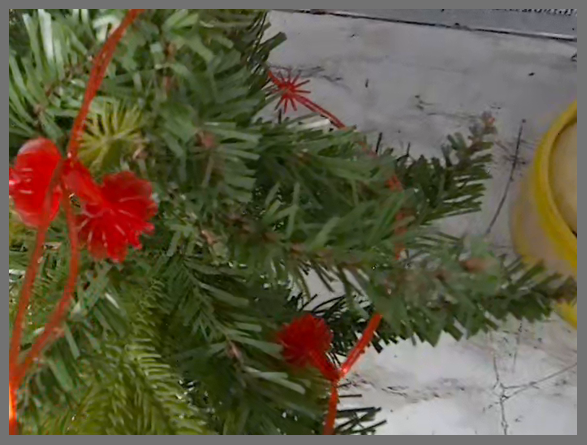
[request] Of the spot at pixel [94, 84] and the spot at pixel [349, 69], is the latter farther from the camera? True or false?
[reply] True.
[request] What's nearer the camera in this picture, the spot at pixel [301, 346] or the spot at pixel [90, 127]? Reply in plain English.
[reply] Looking at the spot at pixel [301, 346] and the spot at pixel [90, 127], what sits nearer the lens is the spot at pixel [90, 127].
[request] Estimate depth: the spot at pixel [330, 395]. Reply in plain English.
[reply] Seen from the camera, the spot at pixel [330, 395] lies at a depth of 8.0 inches.
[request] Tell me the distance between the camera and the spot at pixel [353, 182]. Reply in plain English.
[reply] The distance from the camera to the spot at pixel [353, 182] is 7.8 inches.
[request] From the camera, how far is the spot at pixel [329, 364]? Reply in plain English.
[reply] Along the camera's viewing axis, the spot at pixel [329, 364] is 8.1 inches out.
